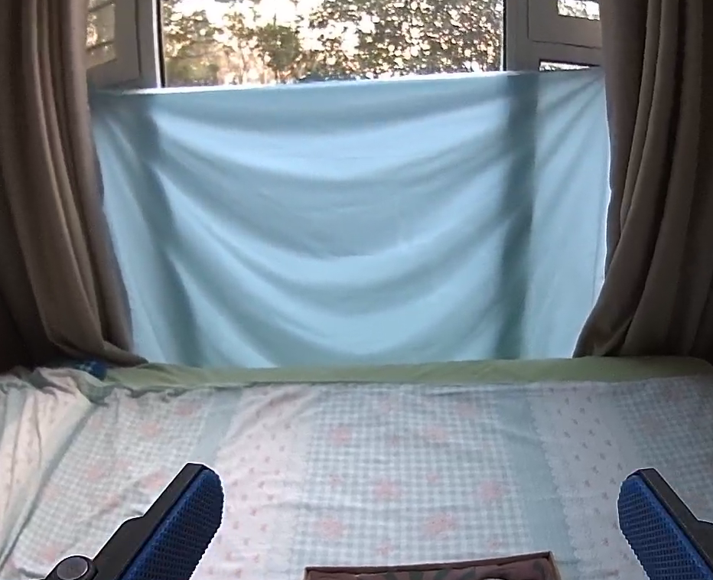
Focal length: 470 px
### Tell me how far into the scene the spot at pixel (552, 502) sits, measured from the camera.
65.0 centimetres

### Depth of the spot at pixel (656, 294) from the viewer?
88.0 centimetres

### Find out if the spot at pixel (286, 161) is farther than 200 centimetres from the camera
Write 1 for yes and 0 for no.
0

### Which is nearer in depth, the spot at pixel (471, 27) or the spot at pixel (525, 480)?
the spot at pixel (525, 480)

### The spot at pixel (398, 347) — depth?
126.1 centimetres

